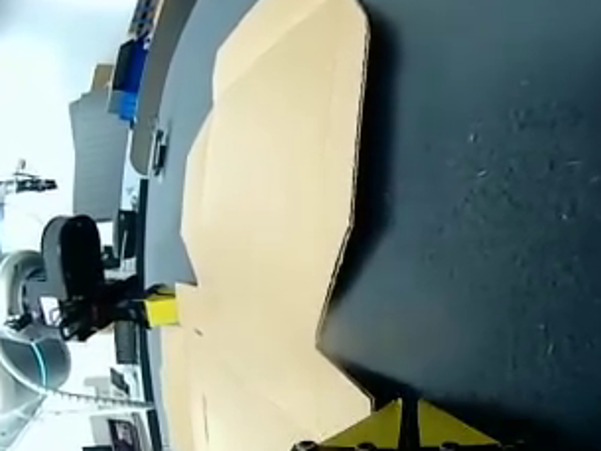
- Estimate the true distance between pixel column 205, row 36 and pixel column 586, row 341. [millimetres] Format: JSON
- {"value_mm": 475}
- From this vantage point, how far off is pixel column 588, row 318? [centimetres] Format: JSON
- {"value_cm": 5.6}
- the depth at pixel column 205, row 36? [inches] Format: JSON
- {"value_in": 17.1}
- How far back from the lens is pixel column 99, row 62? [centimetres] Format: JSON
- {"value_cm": 306.6}
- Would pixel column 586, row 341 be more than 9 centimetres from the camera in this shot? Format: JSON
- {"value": false}
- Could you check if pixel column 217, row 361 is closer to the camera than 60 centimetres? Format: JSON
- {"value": true}
